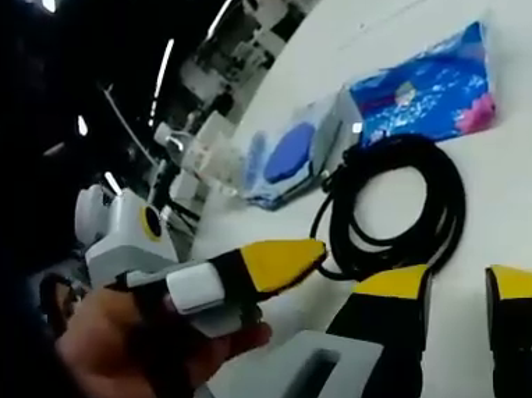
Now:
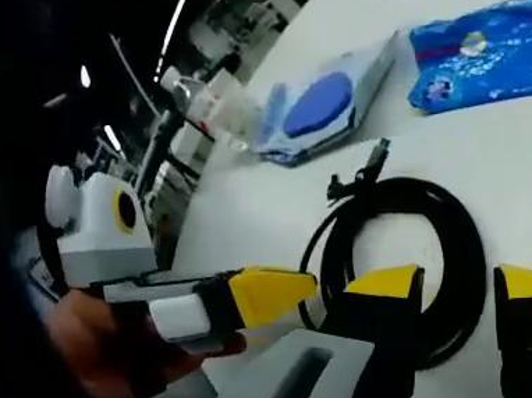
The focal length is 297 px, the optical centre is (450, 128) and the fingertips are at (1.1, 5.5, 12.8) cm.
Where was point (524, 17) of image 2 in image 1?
[446, 63]
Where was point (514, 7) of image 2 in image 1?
[438, 54]
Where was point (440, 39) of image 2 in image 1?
[376, 92]
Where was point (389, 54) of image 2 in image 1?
[339, 108]
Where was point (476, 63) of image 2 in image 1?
[408, 111]
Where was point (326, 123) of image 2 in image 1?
[295, 171]
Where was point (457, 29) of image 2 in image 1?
[390, 82]
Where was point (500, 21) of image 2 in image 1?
[426, 69]
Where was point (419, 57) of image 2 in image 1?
[362, 109]
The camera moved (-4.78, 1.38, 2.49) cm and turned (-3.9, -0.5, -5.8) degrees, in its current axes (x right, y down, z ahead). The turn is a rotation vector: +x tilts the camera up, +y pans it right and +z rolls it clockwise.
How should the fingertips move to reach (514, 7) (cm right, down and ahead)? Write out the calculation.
Same point in image 1: (438, 54)
Lens distortion: too large to triangulate
Depth by eye: about 19.8 cm
Right of the camera: about 4.6 cm
Down from the camera: about -8.8 cm
Offset = (right, down, depth) - fingertips = (4.6, -8.8, 19.8) - (1.1, 5.5, 12.8) = (3.5, -14.3, 7.0) cm
Between the fingers? no
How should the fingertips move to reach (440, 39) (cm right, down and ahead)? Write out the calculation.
Same point in image 1: (376, 92)
Lens distortion: small
With the camera's turn undone = (376, 92) rotated by (3.9, 0.5, 5.8) degrees = (383, 64)
Shift in x = 383 - 440 = -57 px
Pixels from centre = 383 - 450 = -67 px
Depth = (focal length * move right - pixels from centre * move ahead) / shift = (297 * (-4.78) - (-67) * 2.49) / (-57) = (-1419.66 - (-166.83)) / (-57) = -1252.83 / (-57) = 22.0 cm
Right of the camera: about -0.7 cm
Down from the camera: about -6.8 cm
Offset = (right, down, depth) - fingertips = (-0.7, -6.8, 22.0) - (1.1, 5.5, 12.8) = (-1.8, -12.3, 9.2) cm
Between the fingers? no
